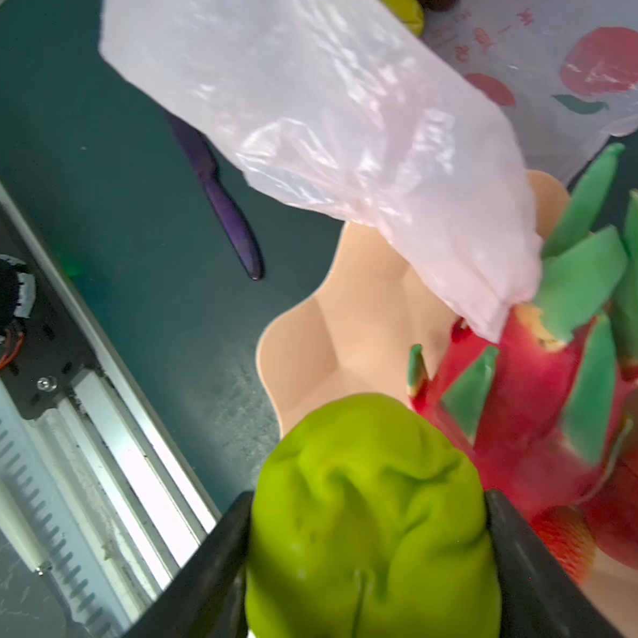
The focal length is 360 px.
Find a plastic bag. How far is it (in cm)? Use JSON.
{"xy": [350, 123], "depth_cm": 10.8}
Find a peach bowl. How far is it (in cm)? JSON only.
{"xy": [332, 351], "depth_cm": 23.9}
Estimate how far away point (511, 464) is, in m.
0.16
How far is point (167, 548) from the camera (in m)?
0.27
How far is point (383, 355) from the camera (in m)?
0.25
